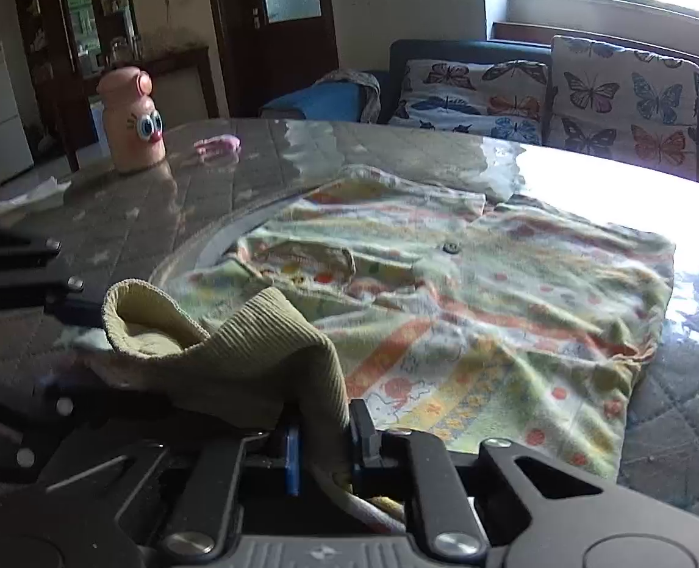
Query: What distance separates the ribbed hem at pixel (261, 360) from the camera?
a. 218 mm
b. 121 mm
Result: b
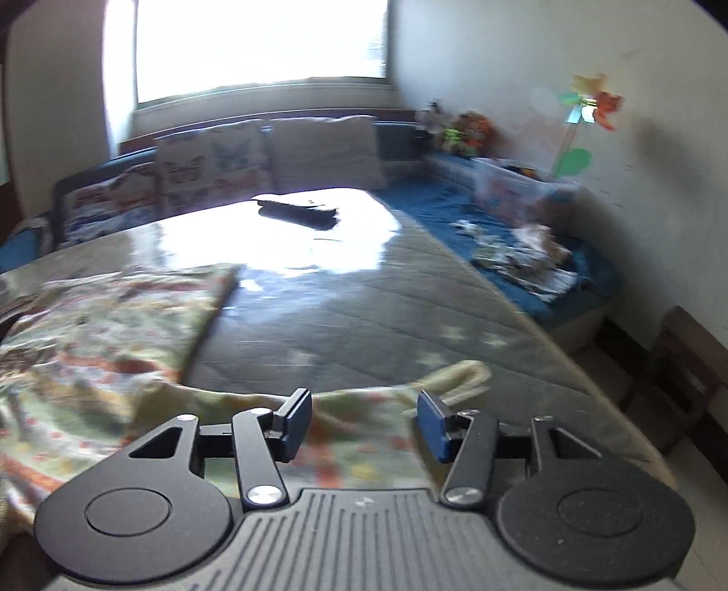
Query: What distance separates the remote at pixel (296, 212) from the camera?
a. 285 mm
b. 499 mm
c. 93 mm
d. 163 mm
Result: b
